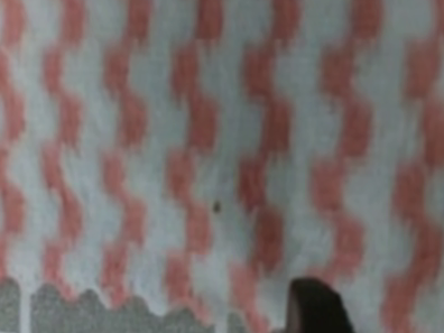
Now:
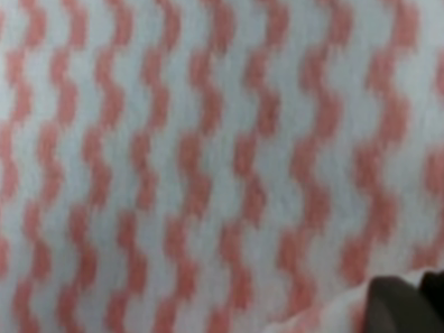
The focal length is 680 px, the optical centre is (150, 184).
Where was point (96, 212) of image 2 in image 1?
out of view
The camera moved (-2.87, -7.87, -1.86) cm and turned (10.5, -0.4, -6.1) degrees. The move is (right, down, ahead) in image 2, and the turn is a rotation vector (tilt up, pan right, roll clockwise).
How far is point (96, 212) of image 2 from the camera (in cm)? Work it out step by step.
In image 1: out of view, so can't triangulate
Estimated depth ≈ 18.7 cm
